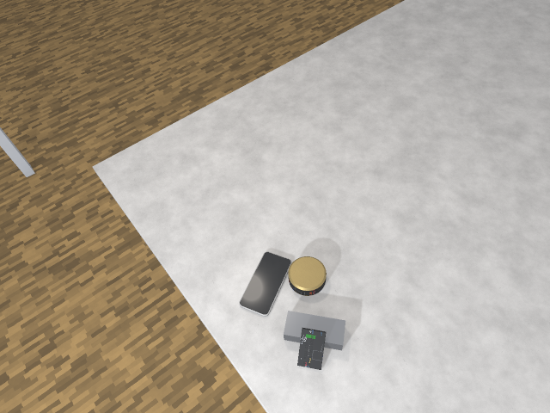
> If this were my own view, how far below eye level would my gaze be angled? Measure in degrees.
53°
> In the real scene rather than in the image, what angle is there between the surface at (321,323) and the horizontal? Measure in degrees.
0°
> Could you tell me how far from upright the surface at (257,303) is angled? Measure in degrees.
90°
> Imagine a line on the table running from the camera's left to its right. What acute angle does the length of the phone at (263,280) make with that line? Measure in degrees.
67°
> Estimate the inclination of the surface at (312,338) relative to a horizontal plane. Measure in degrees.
38°
